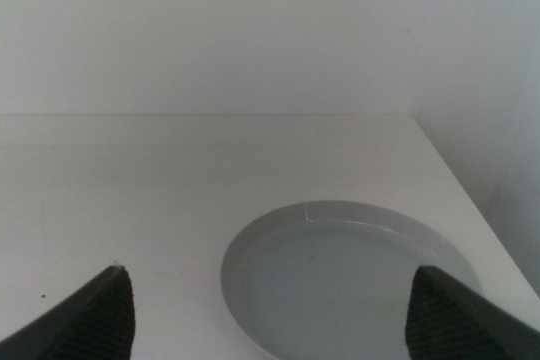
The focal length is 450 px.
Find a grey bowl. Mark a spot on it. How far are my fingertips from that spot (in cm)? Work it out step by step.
Where the fingertips would meet: at (268, 304), depth ≈ 11.9 cm
Grey bowl: at (352, 270), depth ≈ 35.8 cm
Forward = object depth − fingertip depth = 35.8 − 11.9 = 23.9 cm
Right of the fingertips ≈ 8.1 cm
Down from the fingertips ≈ 3.8 cm
Total distance = √(forward² + right² + down²) = √(23.9² + 8.1² + 3.8²) = 25.5 cm
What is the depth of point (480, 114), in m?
0.623
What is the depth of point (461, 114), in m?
0.624
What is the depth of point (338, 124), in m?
0.607
